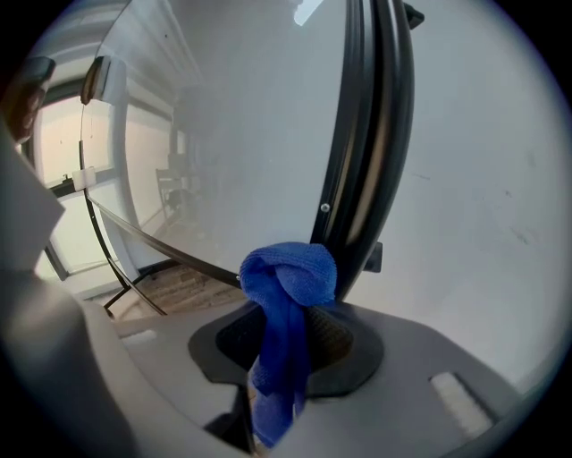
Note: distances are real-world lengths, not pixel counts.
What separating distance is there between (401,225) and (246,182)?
0.132 metres

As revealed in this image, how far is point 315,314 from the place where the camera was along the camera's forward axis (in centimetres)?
7.9

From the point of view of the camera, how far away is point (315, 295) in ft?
0.271

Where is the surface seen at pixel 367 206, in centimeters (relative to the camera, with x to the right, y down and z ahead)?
(4.5, -1.2, 6.9)

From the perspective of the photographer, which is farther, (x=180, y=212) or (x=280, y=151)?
(x=180, y=212)

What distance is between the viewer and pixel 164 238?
0.166 meters

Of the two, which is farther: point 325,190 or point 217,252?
point 217,252

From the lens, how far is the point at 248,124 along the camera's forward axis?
89mm

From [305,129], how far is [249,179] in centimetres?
5.7

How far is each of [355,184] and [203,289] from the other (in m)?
1.270

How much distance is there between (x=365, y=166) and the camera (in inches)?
2.58

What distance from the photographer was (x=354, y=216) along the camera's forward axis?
7.6 cm

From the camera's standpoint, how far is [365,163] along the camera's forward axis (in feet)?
0.213

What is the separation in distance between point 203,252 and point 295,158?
0.496 feet

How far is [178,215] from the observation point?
0.140 m

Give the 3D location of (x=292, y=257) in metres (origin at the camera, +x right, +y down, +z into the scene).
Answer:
(0.004, 0.019, 0.086)

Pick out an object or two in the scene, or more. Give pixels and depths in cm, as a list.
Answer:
- cloth (289,282): 8.5 cm
